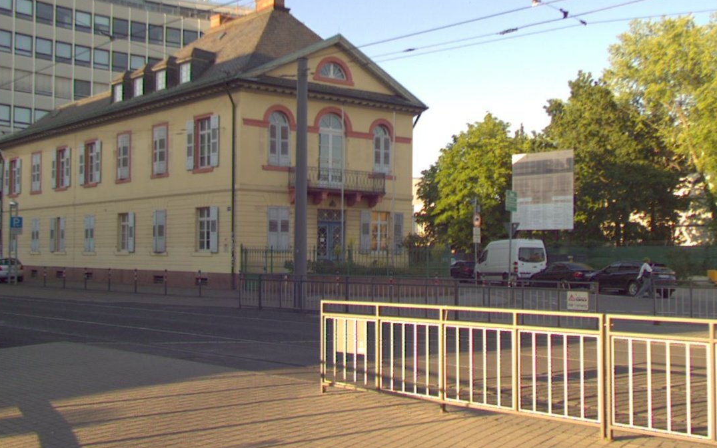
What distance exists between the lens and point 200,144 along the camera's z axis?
102 ft

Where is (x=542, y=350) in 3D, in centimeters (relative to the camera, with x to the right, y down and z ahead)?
(285, 193, 1053)

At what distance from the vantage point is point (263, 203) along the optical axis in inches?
1149

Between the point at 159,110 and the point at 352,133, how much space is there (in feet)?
31.5

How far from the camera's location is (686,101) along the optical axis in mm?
54322

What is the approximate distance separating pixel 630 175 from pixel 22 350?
5244 centimetres

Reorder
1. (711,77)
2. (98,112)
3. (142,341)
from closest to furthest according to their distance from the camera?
(142,341) < (98,112) < (711,77)

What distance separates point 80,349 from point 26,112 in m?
55.9

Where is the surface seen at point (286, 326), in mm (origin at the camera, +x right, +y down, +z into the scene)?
(-1559, 2133, 14081)

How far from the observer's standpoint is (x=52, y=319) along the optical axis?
1575cm

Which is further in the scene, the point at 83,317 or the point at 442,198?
the point at 442,198

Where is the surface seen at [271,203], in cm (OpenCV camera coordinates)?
(-388, -89, 2939)

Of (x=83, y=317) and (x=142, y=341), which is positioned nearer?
(x=142, y=341)

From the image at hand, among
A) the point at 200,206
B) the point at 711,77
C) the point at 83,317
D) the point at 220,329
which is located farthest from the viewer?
the point at 711,77

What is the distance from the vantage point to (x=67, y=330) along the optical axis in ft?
43.6

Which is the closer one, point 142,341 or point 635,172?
point 142,341

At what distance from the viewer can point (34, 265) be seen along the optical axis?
135 feet

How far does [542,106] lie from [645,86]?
852 centimetres

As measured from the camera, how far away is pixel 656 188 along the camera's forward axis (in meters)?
57.3

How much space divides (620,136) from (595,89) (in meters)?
4.69

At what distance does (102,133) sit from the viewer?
119 ft

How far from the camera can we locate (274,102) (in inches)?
1167

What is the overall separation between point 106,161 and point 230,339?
27116mm
